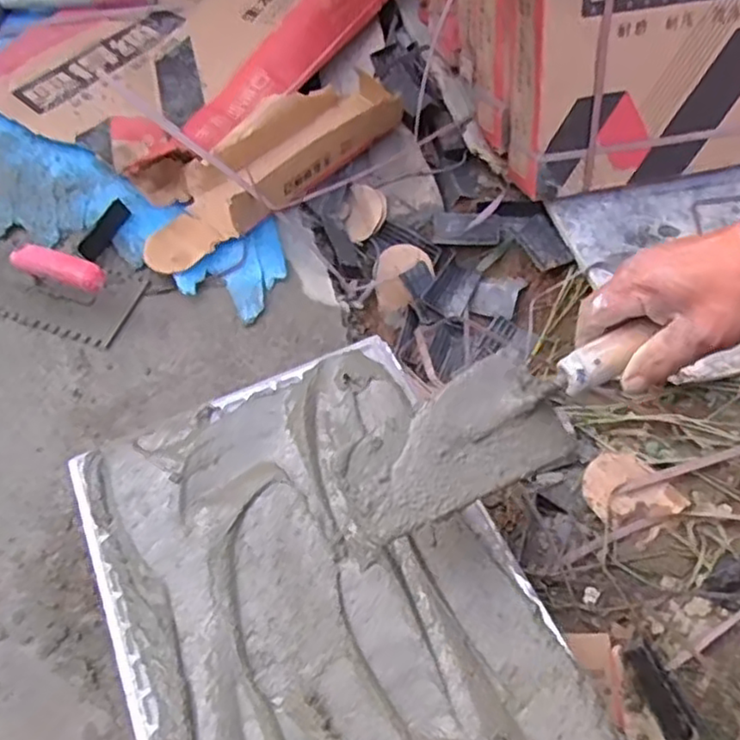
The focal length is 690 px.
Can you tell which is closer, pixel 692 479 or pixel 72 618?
pixel 72 618

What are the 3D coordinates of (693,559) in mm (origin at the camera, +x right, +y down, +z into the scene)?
(334, 196, 711)

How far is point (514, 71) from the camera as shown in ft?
2.688

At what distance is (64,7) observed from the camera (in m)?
1.113

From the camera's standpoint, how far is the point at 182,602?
1.730 feet

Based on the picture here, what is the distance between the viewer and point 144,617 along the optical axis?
0.516m

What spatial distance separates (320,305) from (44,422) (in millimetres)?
345

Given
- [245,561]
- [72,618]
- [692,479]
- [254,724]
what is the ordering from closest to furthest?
[254,724] < [245,561] < [72,618] < [692,479]

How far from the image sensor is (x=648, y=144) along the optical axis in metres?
0.828

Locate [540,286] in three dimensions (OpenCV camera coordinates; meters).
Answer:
(0.215, -0.106, 0.866)

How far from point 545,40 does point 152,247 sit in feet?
1.696

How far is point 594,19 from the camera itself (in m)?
0.738

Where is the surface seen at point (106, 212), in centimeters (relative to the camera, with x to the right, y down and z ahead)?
(-35.0, -20.9, 91.3)

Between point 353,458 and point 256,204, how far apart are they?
1.467 ft

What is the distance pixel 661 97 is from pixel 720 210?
169 mm

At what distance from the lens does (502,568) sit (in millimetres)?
528

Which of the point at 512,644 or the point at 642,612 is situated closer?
the point at 512,644

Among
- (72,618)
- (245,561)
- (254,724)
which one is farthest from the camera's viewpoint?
(72,618)

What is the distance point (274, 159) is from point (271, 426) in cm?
46.8

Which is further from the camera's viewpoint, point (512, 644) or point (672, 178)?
point (672, 178)

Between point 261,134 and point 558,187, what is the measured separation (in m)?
0.390

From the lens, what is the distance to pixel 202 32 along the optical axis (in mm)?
1047

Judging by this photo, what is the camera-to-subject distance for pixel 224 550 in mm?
540
